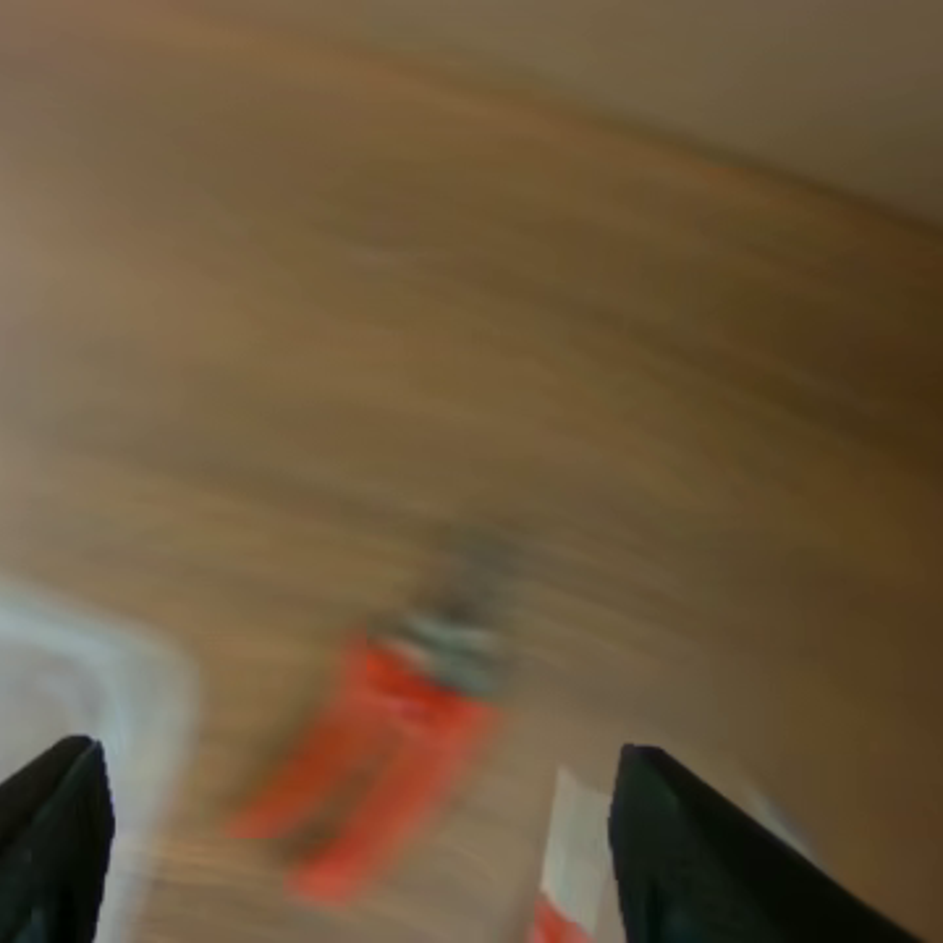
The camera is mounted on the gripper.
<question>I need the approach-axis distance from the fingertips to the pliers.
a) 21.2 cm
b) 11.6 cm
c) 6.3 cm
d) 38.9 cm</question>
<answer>a) 21.2 cm</answer>
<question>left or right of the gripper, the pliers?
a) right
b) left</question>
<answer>a) right</answer>
